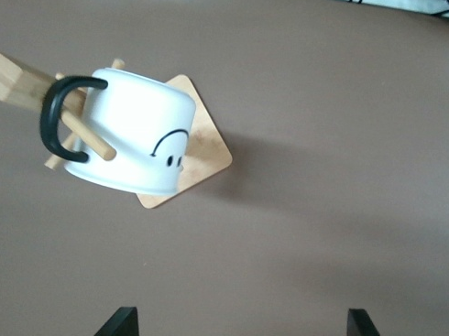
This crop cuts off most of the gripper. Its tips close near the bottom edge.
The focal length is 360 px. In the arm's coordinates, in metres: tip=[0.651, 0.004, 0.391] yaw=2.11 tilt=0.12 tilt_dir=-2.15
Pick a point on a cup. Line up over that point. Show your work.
Cup: at (138, 130)
Going straight down, the gripper lands at: (272, 238)
Error right in the picture ≈ -0.092 m
Error up in the picture ≈ 0.115 m
Picture right, in the arm's axes = (cos(yaw), sin(yaw)) = (cos(2.11), sin(2.11)) = (-0.513, 0.858)
Picture up, in the arm's axes = (-sin(yaw), cos(yaw)) = (-0.858, -0.513)
Move = error right * picture right + error up * picture up = -0.092 * (-0.513, 0.858) + 0.115 * (-0.858, -0.513) = (-0.051, -0.138) m
New position = tip + move = (0.651, 0.004) + (-0.051, -0.138) = (0.600, -0.134) m
Length of the move = sqrt((-0.051)^2 + (-0.138)^2) = 0.147 m
Lined up before the move (within 0.02 m)? 0.147 >= 0.02, so no
